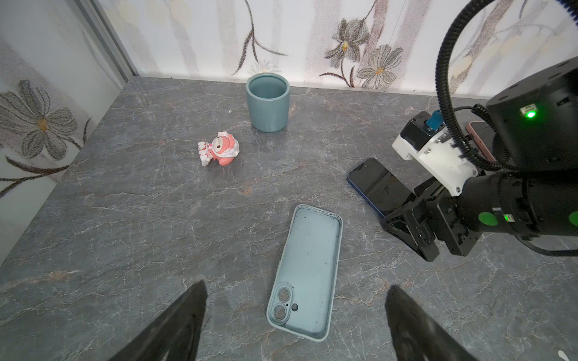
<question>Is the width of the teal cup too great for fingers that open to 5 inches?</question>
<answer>No</answer>
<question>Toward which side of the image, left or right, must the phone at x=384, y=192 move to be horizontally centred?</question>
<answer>left</answer>
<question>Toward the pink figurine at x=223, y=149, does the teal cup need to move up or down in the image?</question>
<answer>down</answer>
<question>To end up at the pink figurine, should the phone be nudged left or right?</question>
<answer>left</answer>
